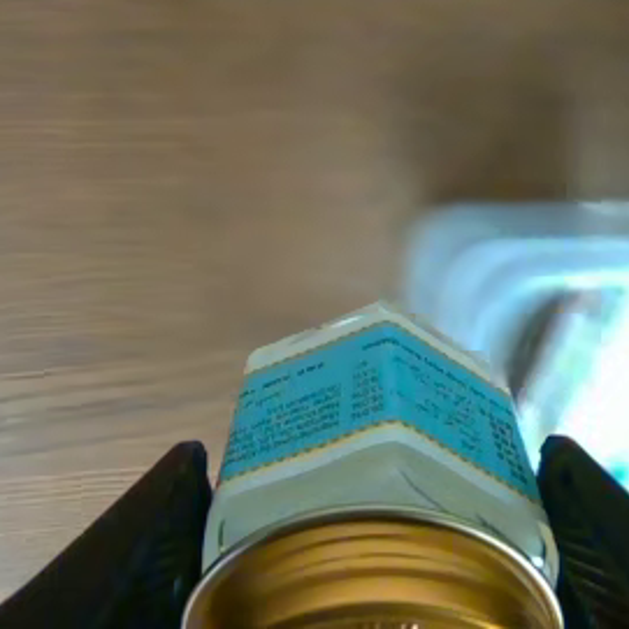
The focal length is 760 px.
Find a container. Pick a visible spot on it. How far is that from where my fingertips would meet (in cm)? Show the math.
Where the fingertips would meet: at (372, 479), depth ≈ 9.5 cm
Container: at (374, 476), depth ≈ 8.0 cm
Forward = object depth − fingertip depth = 8.0 − 9.5 = -1.5 cm
Right of the fingertips ≈ 0.0 cm
Down from the fingertips ≈ -0.6 cm
Straight-line distance = √(forward² + right² + down²) = √((-1.5)² + 0.0² + (-0.6)²) = 1.6 cm
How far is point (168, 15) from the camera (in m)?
0.24
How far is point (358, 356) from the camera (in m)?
0.10
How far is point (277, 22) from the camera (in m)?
0.24
